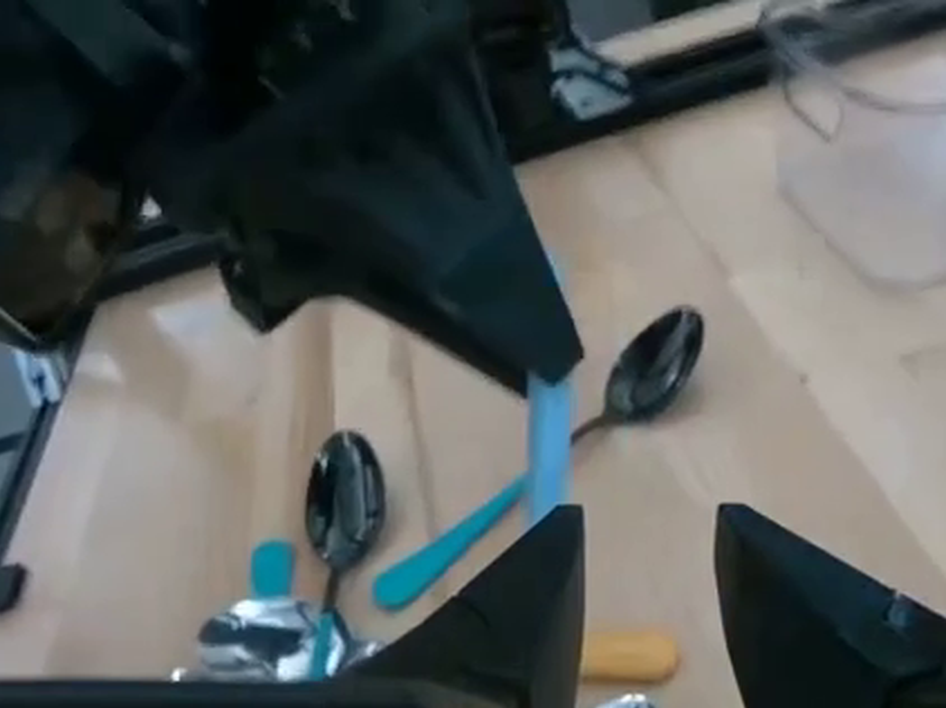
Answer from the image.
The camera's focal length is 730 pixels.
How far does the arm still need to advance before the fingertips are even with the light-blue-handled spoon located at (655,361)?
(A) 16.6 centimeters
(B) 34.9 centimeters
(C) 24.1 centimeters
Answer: C
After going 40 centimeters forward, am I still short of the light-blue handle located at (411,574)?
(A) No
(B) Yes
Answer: A
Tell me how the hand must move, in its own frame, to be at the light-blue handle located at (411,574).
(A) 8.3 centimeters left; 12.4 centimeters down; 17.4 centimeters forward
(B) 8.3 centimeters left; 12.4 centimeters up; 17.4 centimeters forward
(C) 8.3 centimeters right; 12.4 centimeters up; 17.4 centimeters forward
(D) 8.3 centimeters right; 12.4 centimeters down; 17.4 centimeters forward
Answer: A
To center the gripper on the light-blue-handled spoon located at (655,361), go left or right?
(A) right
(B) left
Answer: A
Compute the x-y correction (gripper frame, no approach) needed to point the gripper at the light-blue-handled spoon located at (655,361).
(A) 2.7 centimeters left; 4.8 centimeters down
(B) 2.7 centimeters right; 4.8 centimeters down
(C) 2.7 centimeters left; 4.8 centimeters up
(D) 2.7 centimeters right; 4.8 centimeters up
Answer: B
